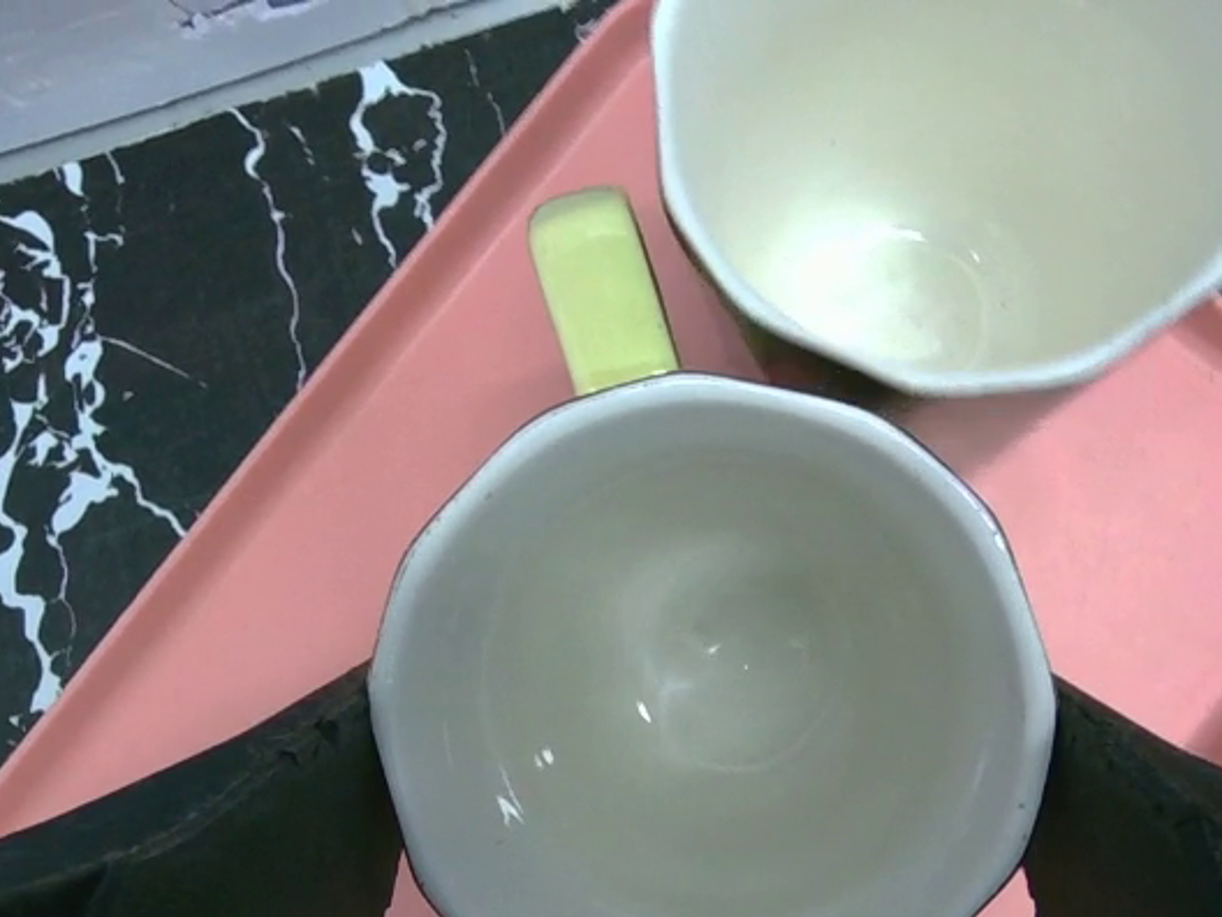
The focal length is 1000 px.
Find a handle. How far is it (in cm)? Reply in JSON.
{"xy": [586, 244], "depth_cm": 14.0}
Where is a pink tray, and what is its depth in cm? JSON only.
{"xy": [1193, 487], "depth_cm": 22.9}
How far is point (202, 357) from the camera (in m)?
0.251
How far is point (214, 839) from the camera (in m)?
0.082
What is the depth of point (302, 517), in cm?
24.3
